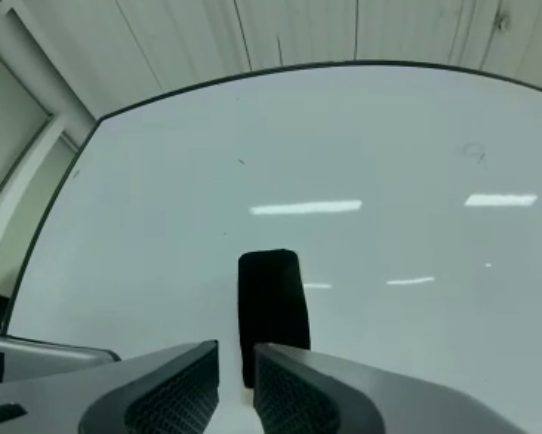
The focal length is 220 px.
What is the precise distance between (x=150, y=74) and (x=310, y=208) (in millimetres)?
1765

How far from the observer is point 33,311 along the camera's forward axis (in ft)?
0.714

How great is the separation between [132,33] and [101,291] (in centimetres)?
173.9

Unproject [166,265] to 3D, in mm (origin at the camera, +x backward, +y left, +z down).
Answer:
(-229, 117, 55)

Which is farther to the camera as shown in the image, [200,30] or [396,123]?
[200,30]

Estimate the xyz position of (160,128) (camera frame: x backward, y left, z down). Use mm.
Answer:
(-385, 208, -176)

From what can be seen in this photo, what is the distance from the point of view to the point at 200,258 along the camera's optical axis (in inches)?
9.04

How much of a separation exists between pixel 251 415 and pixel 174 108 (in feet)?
1.674

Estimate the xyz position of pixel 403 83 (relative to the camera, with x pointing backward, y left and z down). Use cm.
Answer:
(-35.8, -24.7, -24.1)

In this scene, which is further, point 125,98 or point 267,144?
point 125,98

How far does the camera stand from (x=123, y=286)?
223 millimetres

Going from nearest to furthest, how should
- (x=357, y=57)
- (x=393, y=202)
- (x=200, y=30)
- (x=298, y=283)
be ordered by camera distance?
(x=298, y=283) < (x=393, y=202) < (x=200, y=30) < (x=357, y=57)

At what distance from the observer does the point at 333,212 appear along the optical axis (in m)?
0.239

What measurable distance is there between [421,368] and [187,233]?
268 millimetres

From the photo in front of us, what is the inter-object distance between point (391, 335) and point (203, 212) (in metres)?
0.233

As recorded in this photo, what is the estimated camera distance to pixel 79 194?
333 millimetres

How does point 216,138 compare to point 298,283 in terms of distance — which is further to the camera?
point 216,138

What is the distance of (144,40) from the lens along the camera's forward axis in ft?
3.780

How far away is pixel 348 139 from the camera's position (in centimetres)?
29.3

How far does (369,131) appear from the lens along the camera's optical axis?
29.9 centimetres

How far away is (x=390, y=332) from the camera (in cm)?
17.1

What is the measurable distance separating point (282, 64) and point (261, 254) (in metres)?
1.611

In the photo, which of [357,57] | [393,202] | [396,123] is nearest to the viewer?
[393,202]
